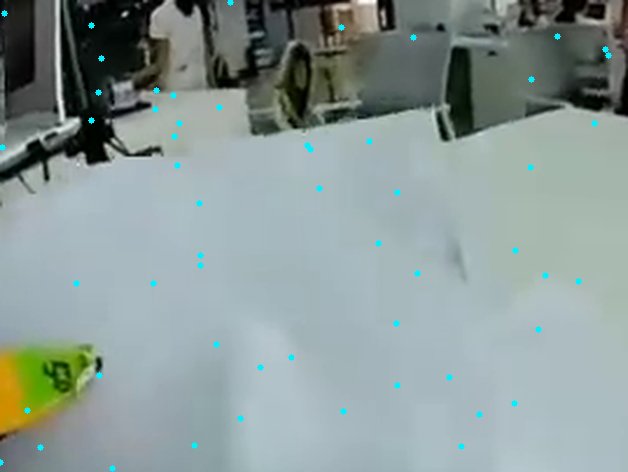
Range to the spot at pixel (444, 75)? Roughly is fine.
Around 2062 mm.

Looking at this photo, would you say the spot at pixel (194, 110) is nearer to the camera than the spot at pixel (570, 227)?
No.

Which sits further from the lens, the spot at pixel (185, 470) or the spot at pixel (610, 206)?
The spot at pixel (610, 206).

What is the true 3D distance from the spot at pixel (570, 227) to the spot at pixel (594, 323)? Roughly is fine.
Around 155 mm.

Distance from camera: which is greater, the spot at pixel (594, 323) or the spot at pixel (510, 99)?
The spot at pixel (510, 99).

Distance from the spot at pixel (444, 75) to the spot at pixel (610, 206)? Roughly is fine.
Around 1786 mm.

